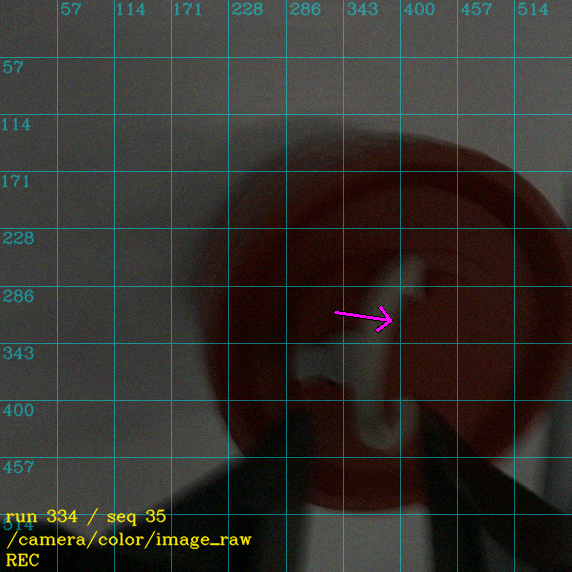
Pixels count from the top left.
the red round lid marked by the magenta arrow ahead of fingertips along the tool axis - 2.2 cm
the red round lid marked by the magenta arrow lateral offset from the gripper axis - right by 0.7 cm
